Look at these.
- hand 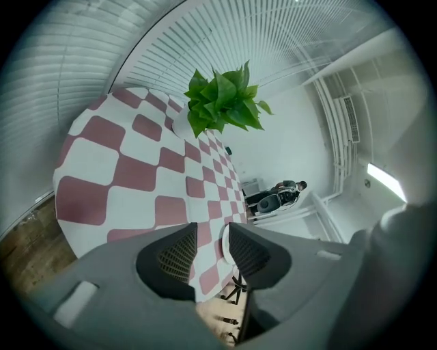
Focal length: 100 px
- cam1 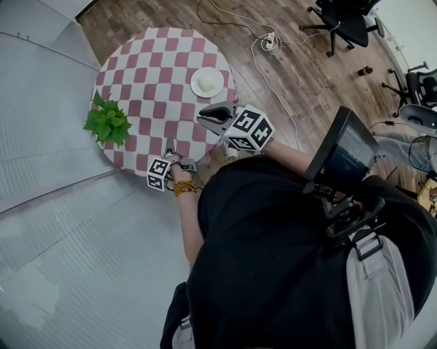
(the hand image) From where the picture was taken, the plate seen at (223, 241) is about 31.6 cm away.
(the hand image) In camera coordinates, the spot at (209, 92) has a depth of 15.5 cm.
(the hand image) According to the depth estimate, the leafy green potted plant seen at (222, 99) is 16.8 cm from the camera.
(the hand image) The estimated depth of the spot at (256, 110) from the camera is 19.4 cm.
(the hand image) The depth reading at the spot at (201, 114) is 19.6 cm.
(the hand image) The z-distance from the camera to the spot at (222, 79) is 13.5 cm.
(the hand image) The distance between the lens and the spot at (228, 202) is 47.0 cm.
